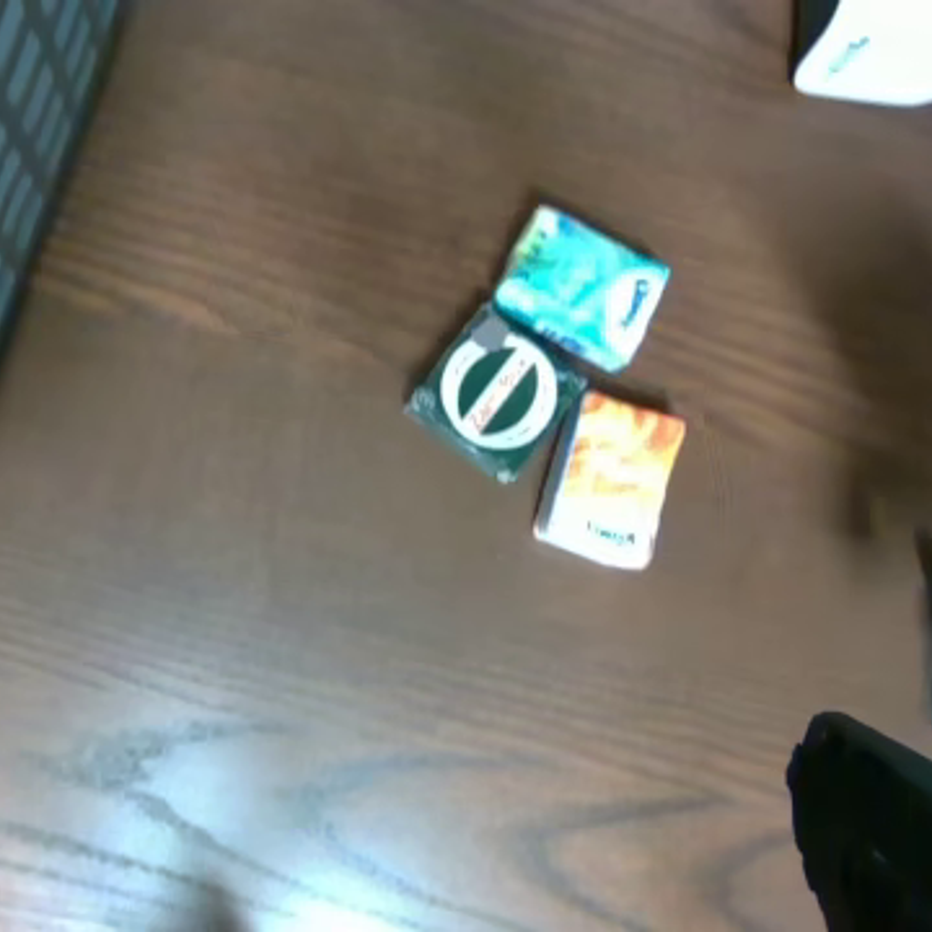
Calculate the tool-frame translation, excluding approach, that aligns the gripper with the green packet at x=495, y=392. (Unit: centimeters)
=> Right: 5.5 centimetres / down: 7.2 centimetres.
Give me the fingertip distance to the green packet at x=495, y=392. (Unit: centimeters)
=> Around 31.8 centimetres.
